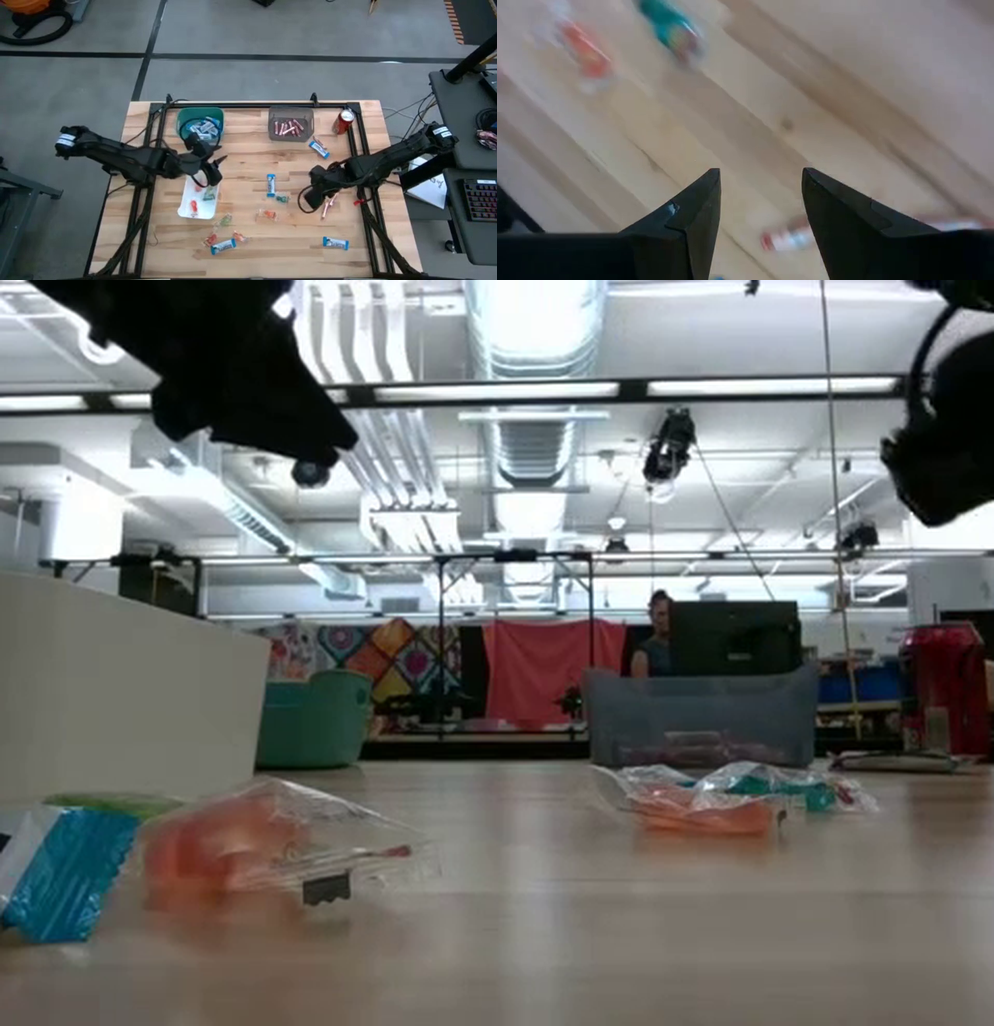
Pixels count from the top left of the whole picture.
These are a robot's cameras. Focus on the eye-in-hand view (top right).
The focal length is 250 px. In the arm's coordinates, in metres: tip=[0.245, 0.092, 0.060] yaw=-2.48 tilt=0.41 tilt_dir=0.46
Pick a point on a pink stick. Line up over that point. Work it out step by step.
Pink stick: pixel (788, 238)
Spot straight below the gripper: (798, 141)
Offset right in the picture ≈ -0.003 m
Offset up in the picture ≈ -0.075 m
Picture right, in the arm's axes = (cos(yaw), sin(yaw)) = (cos(-2.48), sin(-2.48)) = (-0.789, -0.614)
Picture up, in the arm's axes = (-sin(yaw), cos(yaw)) = (0.614, -0.789)
Move = offset right × picture right + offset up × picture up = -0.003 × (-0.789, -0.614) + (-0.075) × (0.614, -0.789) = (-0.044, 0.061) m
New position = tip + move = (0.245, 0.092) + (-0.044, 0.061) = (0.201, 0.153) m
Distance to move = √((-0.044)² + 0.061²) = 0.075 m
Lined up before moving (within 0.02 m)? 0.075 ≥ 0.02, so no
